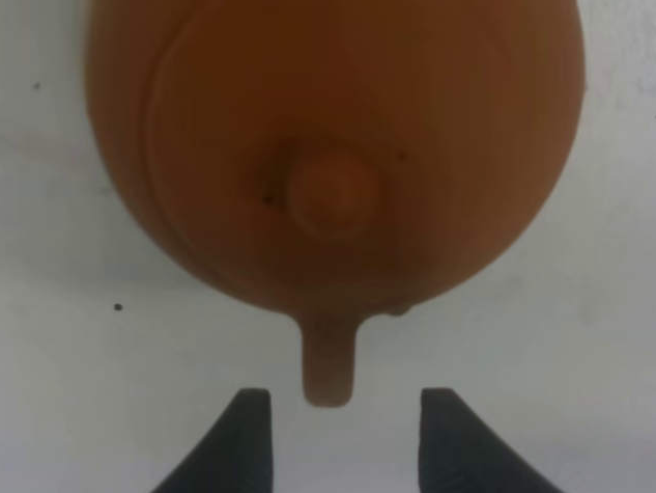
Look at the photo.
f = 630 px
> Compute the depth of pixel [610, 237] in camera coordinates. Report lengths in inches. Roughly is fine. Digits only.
8
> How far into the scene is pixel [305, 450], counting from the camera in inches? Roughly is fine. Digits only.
10
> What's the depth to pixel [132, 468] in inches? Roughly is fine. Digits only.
10
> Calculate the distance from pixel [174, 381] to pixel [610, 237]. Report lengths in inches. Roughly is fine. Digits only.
6
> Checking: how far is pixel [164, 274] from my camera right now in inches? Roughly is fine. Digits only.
8
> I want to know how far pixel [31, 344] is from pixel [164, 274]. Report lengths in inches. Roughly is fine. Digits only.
2
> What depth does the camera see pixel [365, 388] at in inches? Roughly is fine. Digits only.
9
